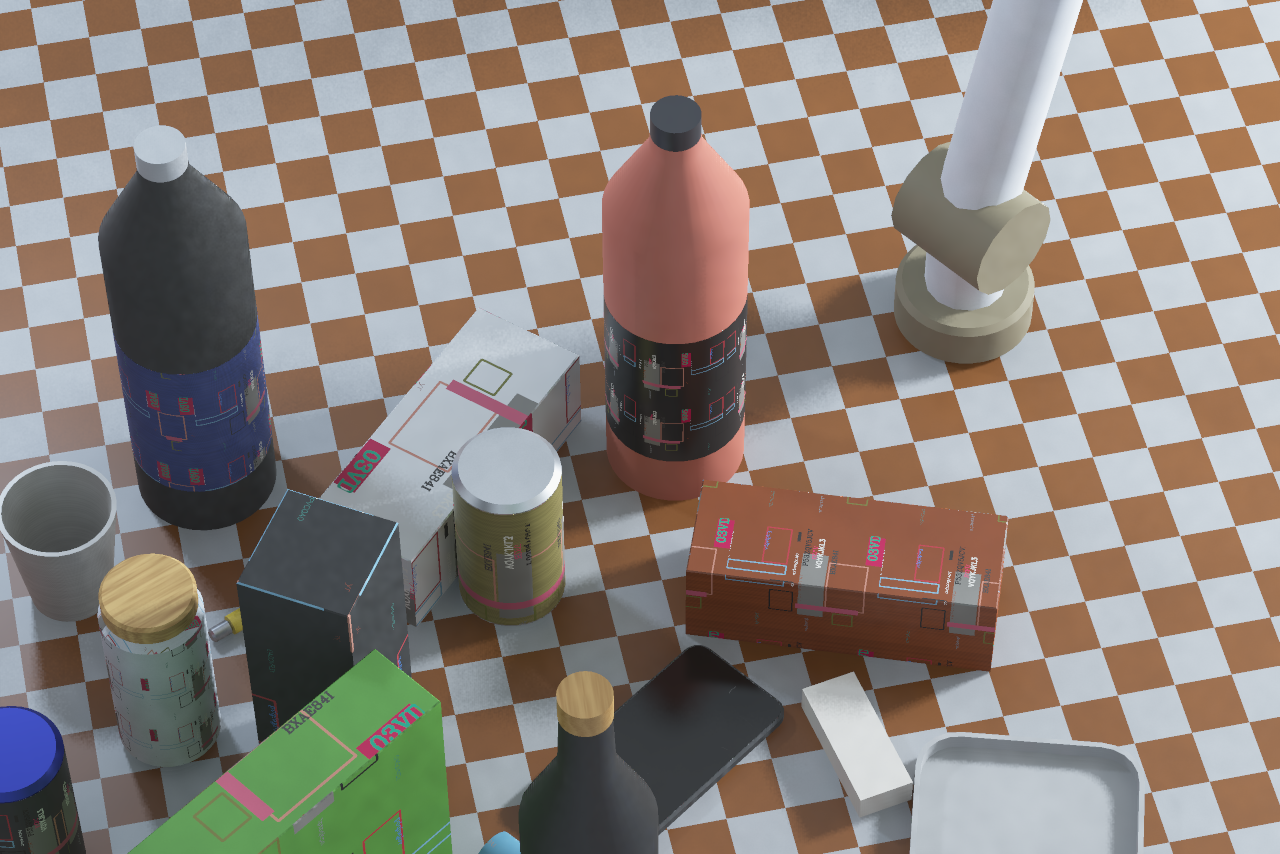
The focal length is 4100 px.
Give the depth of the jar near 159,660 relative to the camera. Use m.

Around 2.37 m

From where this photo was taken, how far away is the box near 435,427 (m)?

Around 2.54 m

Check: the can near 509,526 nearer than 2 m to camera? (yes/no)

No

